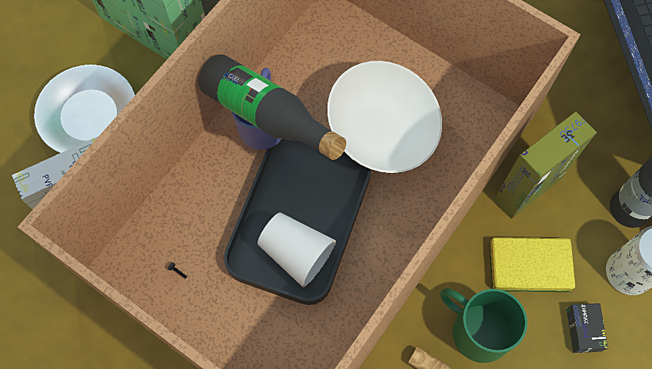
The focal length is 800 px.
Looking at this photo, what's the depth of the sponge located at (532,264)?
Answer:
approximately 1.102m
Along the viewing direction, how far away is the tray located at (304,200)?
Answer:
approximately 1.156m
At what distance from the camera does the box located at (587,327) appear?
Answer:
approximately 1.067m
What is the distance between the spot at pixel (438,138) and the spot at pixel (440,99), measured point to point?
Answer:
approximately 0.102m
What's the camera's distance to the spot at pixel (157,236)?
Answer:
approximately 1.141m
